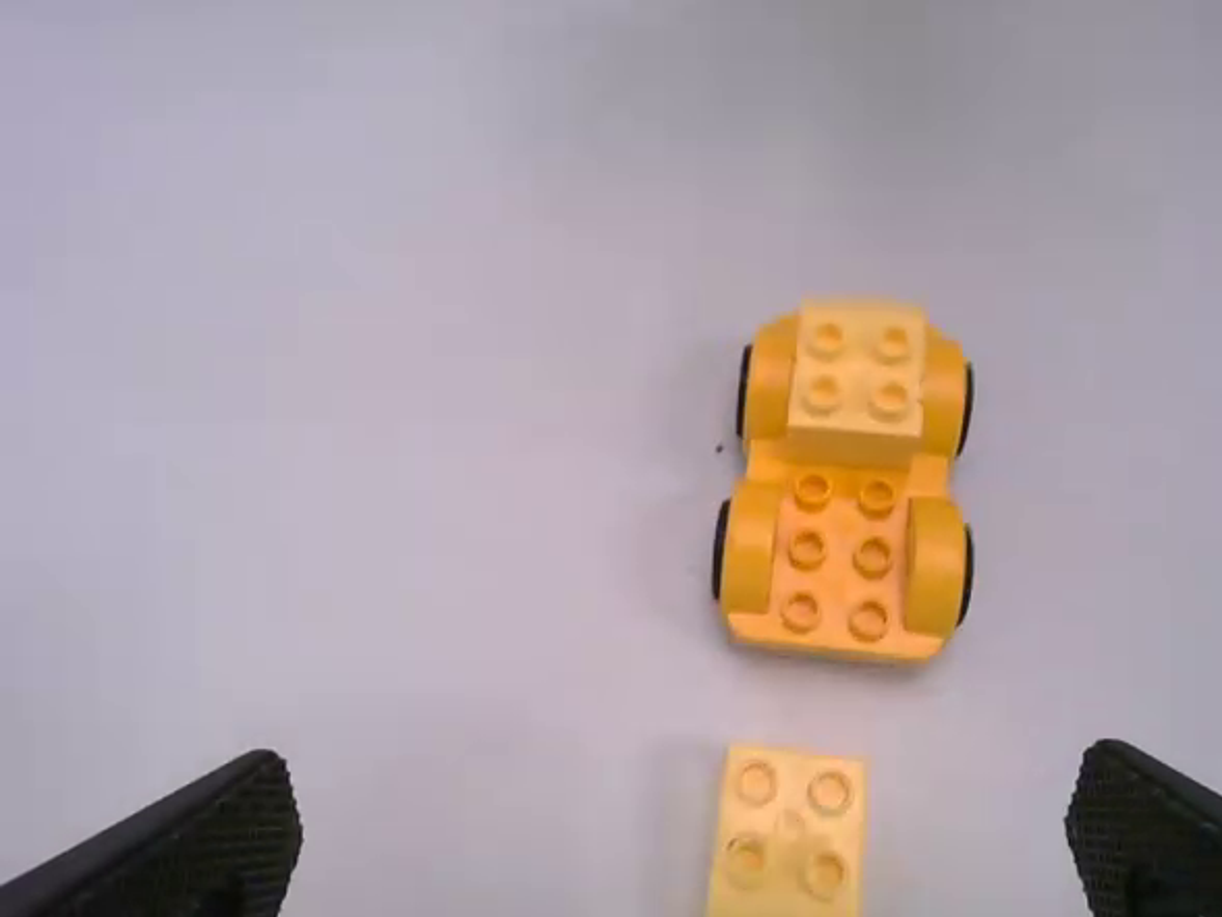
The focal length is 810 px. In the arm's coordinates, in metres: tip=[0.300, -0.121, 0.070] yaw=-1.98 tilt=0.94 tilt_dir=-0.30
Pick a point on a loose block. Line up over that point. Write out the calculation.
Loose block: pixel (787, 886)
Where the gripper would land: (746, 847)
Gap right in the picture ≈ 0.008 m
Gap up in the picture ≈ -0.008 m
Picture right, in the arm's axes = (cos(yaw), sin(yaw)) = (cos(-1.98), sin(-1.98)) = (-0.398, -0.917)
Picture up, in the arm's axes = (-sin(yaw), cos(yaw)) = (0.917, -0.398)
Move = gap right × picture right + gap up × picture up = 0.008 × (-0.398, -0.917) + (-0.008) × (0.917, -0.398) = (-0.011, -0.004) m
New position = tip + move = (0.300, -0.121) + (-0.011, -0.004) = (0.289, -0.125) m
Distance to move = √((-0.011)² + (-0.004)²) = 0.012 m
Lined up already (within 0.02 m)? 0.012 < 0.02, so yes
